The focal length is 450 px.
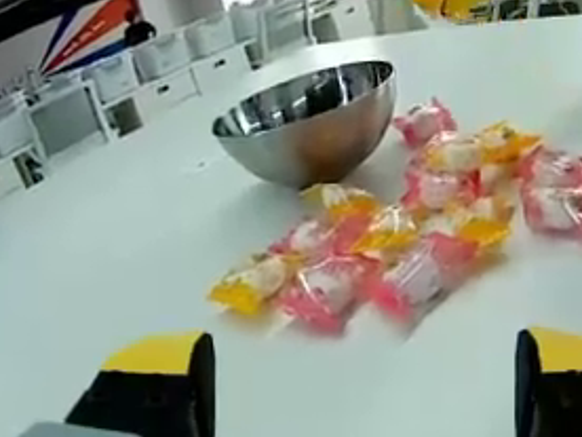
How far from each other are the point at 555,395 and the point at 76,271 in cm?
50.8

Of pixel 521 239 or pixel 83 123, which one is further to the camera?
pixel 83 123

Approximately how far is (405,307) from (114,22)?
684.2 centimetres

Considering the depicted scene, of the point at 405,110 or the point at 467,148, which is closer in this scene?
the point at 467,148

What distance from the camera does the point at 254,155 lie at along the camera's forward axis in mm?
397

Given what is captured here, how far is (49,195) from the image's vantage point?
2.827 ft

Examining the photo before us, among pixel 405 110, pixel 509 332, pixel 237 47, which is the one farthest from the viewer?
pixel 237 47

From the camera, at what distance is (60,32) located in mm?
5838

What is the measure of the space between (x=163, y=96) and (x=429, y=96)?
2.158 m

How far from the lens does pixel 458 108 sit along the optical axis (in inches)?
19.60

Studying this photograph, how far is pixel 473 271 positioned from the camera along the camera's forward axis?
0.265m

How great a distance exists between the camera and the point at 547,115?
0.396 meters

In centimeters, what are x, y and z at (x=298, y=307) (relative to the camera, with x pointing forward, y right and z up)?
(27.9, 0.4, -5.6)

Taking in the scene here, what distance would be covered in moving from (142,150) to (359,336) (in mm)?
767

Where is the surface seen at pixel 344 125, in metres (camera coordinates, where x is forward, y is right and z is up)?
(0.371, 0.046, 0.079)

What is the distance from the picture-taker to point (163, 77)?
2.440 meters

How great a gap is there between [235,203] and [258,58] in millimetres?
2546

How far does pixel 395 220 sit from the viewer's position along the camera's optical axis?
31.1 centimetres

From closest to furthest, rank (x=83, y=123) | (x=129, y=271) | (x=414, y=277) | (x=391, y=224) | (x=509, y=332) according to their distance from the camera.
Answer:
1. (x=509, y=332)
2. (x=414, y=277)
3. (x=391, y=224)
4. (x=129, y=271)
5. (x=83, y=123)

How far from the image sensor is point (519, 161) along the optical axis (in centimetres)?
32.8

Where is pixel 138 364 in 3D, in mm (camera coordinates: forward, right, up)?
(96, -36, -35)

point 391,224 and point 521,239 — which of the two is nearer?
point 521,239

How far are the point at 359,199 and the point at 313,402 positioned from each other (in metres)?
0.177
